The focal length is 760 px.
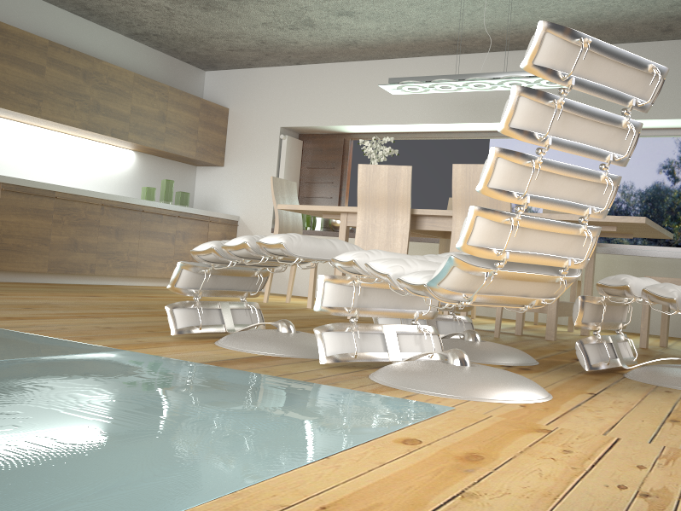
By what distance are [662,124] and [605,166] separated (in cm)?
496

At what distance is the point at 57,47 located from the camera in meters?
6.21

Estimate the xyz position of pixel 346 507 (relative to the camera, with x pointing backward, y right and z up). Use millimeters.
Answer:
(-1048, 7, -346)

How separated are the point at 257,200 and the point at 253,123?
2.81ft

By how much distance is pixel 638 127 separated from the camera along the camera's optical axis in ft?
7.13

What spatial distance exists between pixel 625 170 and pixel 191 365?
223 inches

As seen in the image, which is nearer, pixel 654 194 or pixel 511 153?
pixel 511 153

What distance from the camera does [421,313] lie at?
272 cm

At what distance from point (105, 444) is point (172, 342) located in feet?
5.05

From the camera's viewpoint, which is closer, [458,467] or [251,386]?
[458,467]

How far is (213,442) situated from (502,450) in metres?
0.57

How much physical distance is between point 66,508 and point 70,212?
18.3ft

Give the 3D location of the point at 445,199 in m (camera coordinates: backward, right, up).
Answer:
(-7.66, 1.05, 0.57)

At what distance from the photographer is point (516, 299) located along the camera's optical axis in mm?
2245

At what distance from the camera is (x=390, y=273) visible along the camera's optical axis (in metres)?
2.22

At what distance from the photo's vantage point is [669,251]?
6687 millimetres

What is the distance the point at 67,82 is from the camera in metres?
6.34

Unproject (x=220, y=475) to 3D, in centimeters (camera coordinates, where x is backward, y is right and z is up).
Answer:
(-114, -18, -33)

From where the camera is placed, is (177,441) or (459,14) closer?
(177,441)

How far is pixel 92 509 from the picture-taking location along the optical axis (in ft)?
3.07

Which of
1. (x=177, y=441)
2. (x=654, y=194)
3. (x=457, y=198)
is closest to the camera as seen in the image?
(x=177, y=441)

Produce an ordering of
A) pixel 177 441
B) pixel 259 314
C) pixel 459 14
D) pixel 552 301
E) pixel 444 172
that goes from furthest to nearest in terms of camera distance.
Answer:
pixel 444 172, pixel 459 14, pixel 259 314, pixel 552 301, pixel 177 441

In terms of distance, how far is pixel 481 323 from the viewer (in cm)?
576
